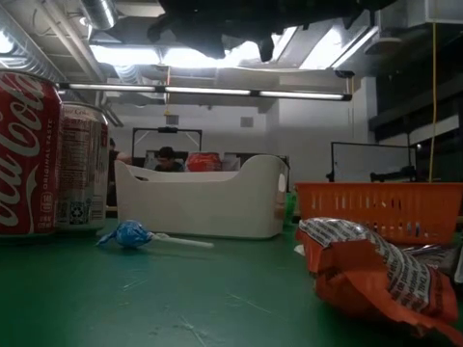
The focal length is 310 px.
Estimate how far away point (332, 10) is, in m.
0.48
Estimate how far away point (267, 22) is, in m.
0.52
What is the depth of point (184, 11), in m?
0.43
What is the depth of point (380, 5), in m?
0.49
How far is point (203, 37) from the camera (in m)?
0.46
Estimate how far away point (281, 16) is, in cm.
48.0
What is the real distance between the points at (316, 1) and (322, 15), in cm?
2.6
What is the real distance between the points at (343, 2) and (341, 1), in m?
0.004
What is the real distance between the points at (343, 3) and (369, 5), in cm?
4.9
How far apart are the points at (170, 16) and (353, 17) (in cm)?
27.7
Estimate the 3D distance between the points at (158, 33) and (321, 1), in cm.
25.2
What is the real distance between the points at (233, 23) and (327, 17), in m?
0.15
